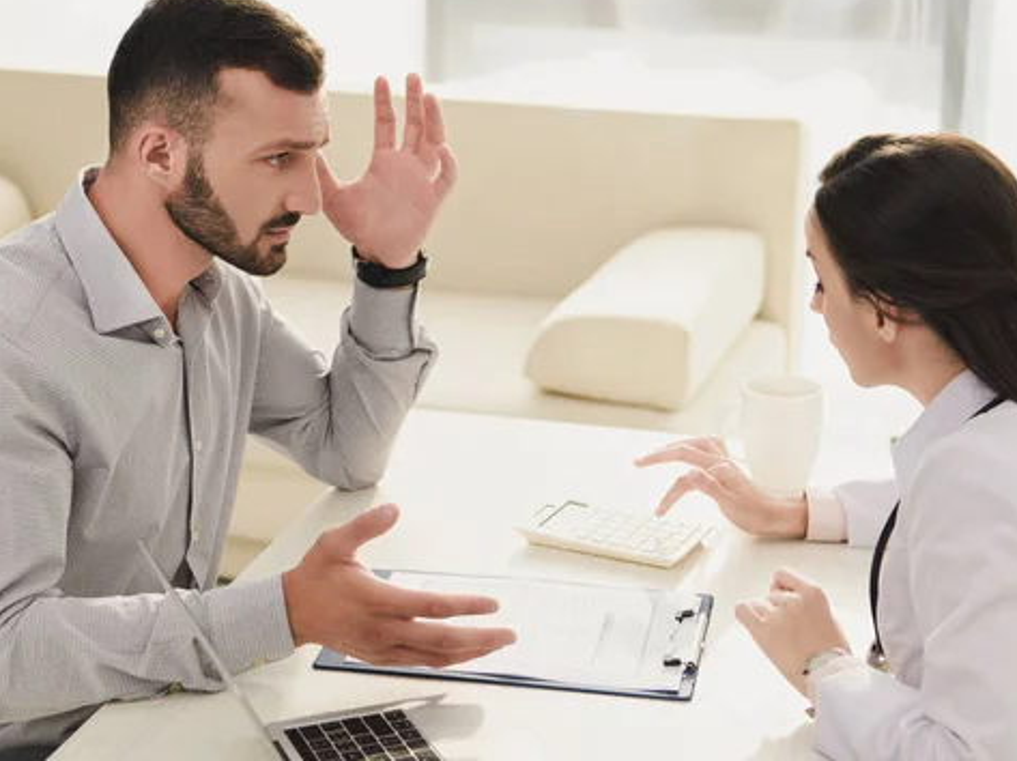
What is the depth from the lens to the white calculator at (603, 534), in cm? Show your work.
Opposite edges: (528, 517), (696, 549)
Actual size parallel to the image plane ≈ 15.6 cm
Size in the image = √((696 − 528)² + (549 − 517)²) = 171 px
Focal length ≈ 3170 px
Depth = focal length × actual size / size in the image = 3170 × 15.6 / 171 = 289.2 cm
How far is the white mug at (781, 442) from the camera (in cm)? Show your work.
Opposite edges: (781, 376), (781, 495)
Actual size parallel to the image plane ≈ 11.3 cm
Size in the image = 495 − 376 = 119 px
Depth = focal length × actual size / size in the image = 3170 × 11.3 / 119 = 301.0 cm
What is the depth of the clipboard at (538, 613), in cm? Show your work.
Opposite edges: (318, 653), (695, 686)
Actual size parallel to the image plane ≈ 31.8 cm
Size in the image = √((695 − 318)² + (686 − 653)²) = 378 px
Depth = focal length × actual size / size in the image = 3170 × 31.8 / 378 = 266.7 cm
